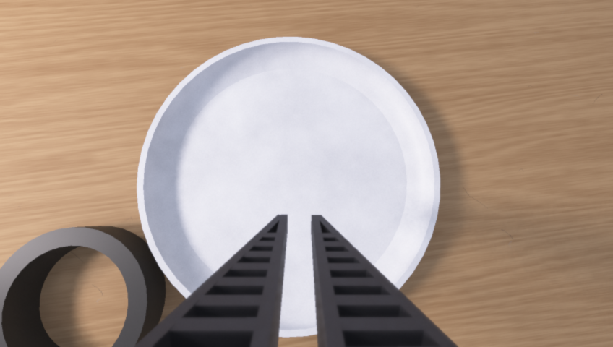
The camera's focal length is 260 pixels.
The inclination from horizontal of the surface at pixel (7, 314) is 90°.
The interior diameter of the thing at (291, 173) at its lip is 20 cm.
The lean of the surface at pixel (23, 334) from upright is 0°.
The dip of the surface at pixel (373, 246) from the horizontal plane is 0°.
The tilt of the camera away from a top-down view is 9°.
